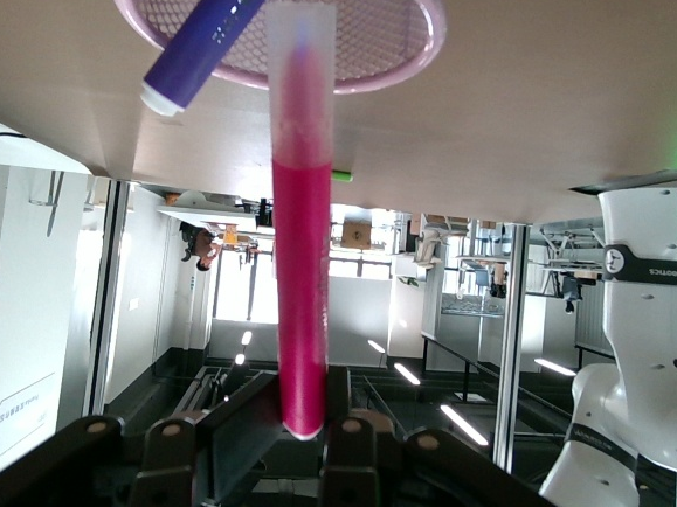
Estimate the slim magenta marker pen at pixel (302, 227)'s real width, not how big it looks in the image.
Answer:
1.4 cm
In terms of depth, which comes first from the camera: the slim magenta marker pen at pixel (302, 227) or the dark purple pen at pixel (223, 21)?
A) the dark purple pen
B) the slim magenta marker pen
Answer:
B
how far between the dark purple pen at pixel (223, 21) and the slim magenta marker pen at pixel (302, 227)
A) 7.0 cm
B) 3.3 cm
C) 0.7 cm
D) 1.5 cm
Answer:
A
